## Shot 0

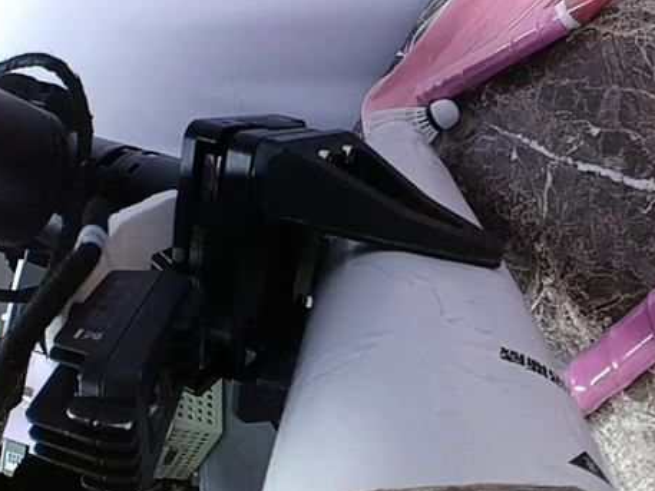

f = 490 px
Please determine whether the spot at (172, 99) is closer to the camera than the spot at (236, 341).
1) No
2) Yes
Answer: 1) No
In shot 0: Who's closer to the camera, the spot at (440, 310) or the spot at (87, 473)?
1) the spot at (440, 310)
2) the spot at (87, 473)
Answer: 2) the spot at (87, 473)
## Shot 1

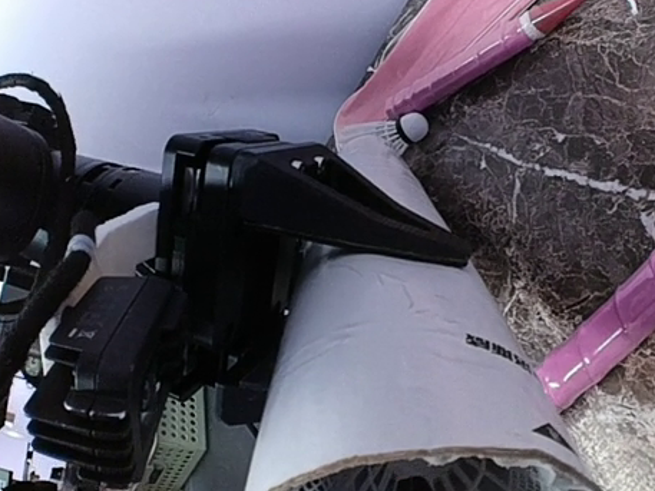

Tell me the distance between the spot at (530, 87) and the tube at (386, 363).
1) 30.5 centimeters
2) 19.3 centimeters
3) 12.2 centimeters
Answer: 1) 30.5 centimeters
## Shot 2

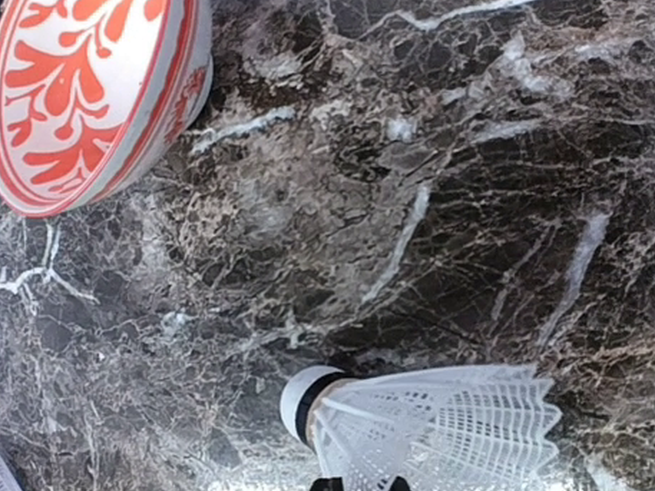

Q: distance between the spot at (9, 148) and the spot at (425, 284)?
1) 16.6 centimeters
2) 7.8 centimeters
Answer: 1) 16.6 centimeters
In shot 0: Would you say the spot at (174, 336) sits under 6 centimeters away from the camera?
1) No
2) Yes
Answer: 1) No
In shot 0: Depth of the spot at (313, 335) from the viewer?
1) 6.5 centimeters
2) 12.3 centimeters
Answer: 2) 12.3 centimeters
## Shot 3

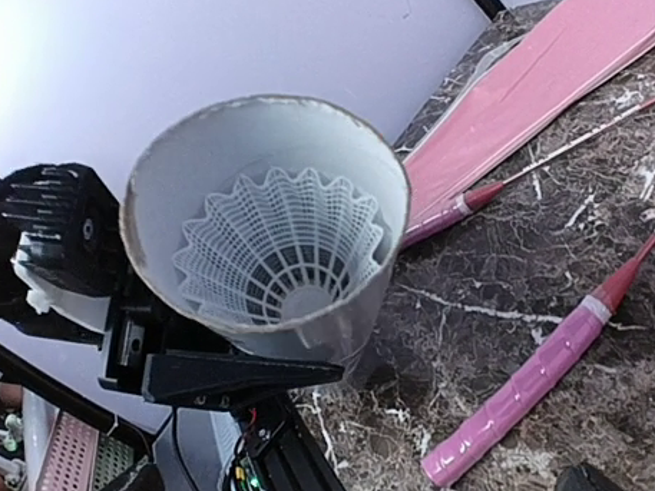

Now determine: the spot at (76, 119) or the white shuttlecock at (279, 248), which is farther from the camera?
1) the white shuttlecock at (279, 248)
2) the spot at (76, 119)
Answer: 2) the spot at (76, 119)
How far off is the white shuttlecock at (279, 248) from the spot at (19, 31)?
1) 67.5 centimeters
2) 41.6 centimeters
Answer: 1) 67.5 centimeters
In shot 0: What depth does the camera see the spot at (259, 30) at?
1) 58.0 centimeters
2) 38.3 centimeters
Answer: 1) 58.0 centimeters
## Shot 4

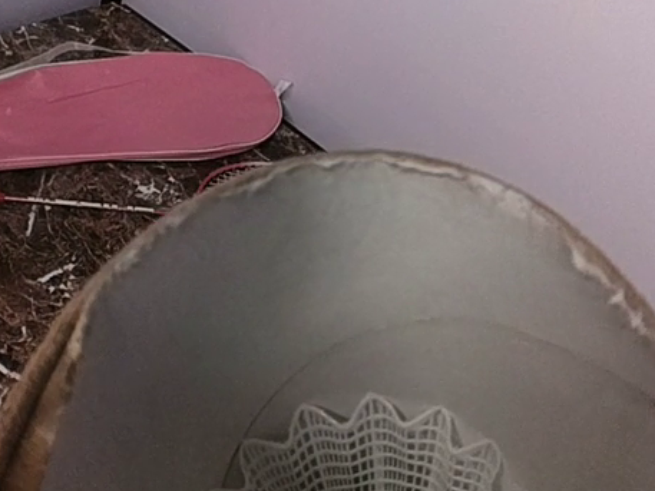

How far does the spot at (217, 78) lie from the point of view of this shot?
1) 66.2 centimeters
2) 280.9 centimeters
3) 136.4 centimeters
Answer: 1) 66.2 centimeters
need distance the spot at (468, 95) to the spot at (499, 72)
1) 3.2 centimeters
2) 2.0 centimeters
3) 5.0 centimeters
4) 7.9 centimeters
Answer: 3) 5.0 centimeters
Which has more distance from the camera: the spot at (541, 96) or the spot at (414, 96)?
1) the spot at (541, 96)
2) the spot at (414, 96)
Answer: 2) the spot at (414, 96)
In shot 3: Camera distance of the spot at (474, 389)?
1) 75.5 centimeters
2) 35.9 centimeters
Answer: 2) 35.9 centimeters
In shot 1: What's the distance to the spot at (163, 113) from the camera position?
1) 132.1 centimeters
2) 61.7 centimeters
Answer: 2) 61.7 centimeters
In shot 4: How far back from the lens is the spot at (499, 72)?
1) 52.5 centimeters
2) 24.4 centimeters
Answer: 1) 52.5 centimeters
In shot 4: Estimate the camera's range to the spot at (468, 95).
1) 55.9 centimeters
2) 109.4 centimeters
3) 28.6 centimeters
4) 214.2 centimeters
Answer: 1) 55.9 centimeters
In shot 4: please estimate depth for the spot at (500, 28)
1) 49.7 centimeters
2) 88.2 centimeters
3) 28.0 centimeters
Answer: 1) 49.7 centimeters
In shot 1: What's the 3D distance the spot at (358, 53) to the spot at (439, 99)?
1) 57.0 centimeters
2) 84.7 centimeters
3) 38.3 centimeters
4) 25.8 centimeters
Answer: 4) 25.8 centimeters
